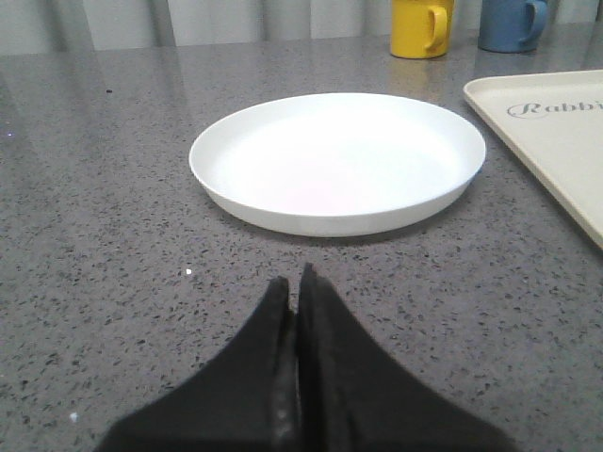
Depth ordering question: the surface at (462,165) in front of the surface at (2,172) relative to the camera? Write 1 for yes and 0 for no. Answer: 1
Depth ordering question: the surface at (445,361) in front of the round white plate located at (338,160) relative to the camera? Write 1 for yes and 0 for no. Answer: 1
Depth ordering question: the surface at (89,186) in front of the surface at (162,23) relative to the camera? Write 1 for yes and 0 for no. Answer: 1
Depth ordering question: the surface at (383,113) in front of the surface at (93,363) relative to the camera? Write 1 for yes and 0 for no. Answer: 0
